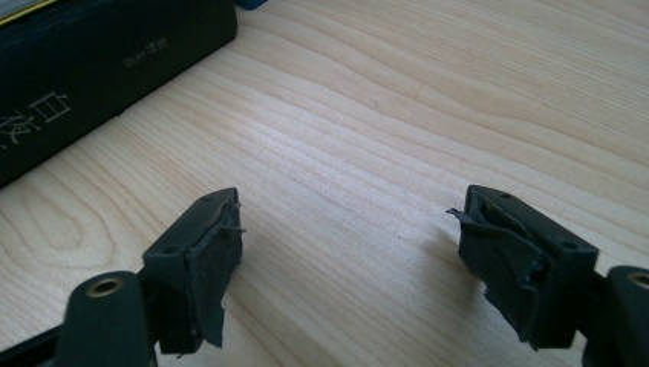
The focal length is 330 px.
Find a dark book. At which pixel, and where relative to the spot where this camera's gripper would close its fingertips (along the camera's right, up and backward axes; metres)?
[98, 69], offset (-0.087, 0.046, -0.003)

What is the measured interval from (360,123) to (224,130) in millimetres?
53

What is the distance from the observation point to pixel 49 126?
11.3 cm

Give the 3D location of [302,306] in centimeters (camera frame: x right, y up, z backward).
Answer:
(-0.6, -3.6, -9.7)

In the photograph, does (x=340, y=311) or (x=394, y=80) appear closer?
(x=340, y=311)

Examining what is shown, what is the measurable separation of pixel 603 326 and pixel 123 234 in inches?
4.90

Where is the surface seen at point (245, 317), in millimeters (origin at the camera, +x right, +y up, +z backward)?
(-22, -39, -95)

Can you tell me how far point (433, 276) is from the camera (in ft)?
0.332

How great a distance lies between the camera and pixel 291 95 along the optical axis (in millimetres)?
138

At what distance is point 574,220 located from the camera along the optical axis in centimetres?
11.0

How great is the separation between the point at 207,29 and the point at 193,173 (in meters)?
0.064

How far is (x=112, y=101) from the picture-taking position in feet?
0.413

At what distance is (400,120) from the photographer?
0.431 feet

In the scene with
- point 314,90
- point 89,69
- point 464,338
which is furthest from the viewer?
point 314,90

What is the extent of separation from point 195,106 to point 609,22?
19.9cm

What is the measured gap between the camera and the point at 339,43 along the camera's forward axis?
15.4 cm

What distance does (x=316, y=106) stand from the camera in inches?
5.32

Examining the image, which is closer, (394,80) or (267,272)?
(267,272)
